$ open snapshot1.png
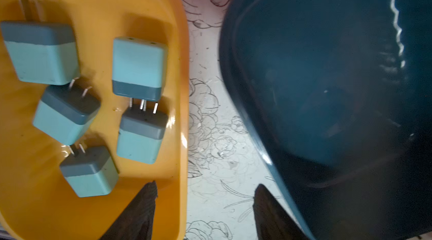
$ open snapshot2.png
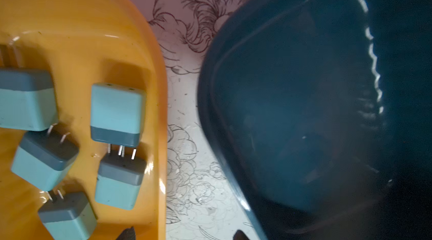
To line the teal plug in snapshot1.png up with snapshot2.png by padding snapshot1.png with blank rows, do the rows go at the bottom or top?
top
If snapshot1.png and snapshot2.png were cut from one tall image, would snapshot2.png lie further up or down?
up
